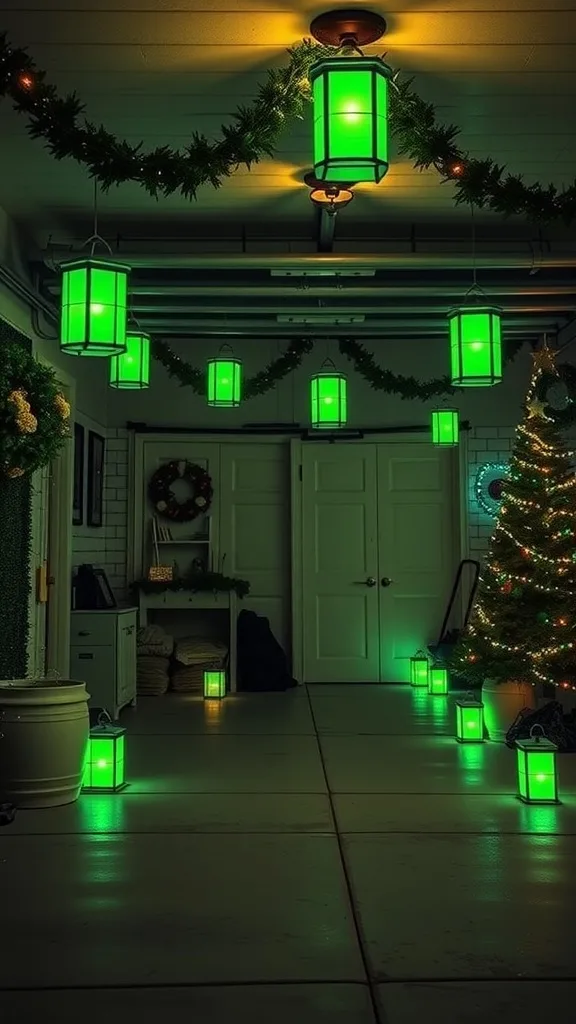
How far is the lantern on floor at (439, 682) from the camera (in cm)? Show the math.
Edges: (438, 667), (438, 695)
Actual size: about 24.2 cm
Size in pixels = 695 - 667 = 28 px
Focal length: about 980 px
Distance = focal length * actual size / size in pixels = 980 * 24.2 / 28 = 847.0 cm
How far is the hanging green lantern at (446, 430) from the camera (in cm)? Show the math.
Edges: (444, 409), (444, 446)
Actual size: about 31.5 cm
Size in pixels = 446 - 409 = 37 px
Distance = focal length * actual size / size in pixels = 980 * 31.5 / 37 = 834.3 cm
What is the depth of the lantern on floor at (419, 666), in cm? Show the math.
Edges: (419, 650), (419, 687)
Actual size: about 33.7 cm
Size in pixels = 687 - 650 = 37 px
Distance = focal length * actual size / size in pixels = 980 * 33.7 / 37 = 892.6 cm
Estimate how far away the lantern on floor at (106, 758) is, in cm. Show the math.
Edges: (105, 724), (104, 793)
Actual size: about 33.4 cm
Size in pixels = sqrt((105 - 104)^2 + (793 - 724)^2) = 69 px
Distance = focal length * actual size / size in pixels = 980 * 33.4 / 69 = 474.4 cm
